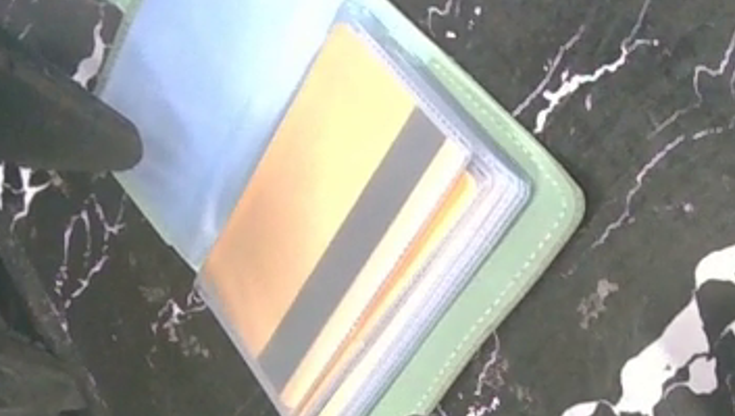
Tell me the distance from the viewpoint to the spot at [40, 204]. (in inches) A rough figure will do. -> 14 inches
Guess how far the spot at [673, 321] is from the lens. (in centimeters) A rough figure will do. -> 19 centimeters
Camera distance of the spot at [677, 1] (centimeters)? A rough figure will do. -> 19 centimeters
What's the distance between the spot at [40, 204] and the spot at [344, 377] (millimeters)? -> 165 millimeters
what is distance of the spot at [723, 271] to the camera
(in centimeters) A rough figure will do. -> 18 centimeters
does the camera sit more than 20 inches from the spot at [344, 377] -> nope
